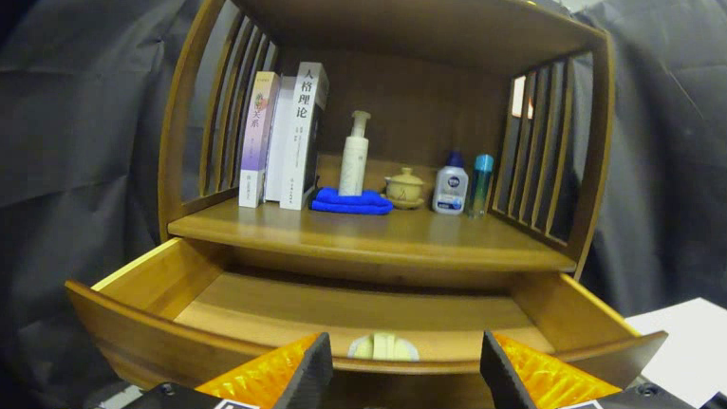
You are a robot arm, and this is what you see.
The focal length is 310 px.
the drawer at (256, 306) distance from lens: 373mm
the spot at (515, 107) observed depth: 592mm
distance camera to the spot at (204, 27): 286mm
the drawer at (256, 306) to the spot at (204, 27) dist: 416mm
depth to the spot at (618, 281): 741mm
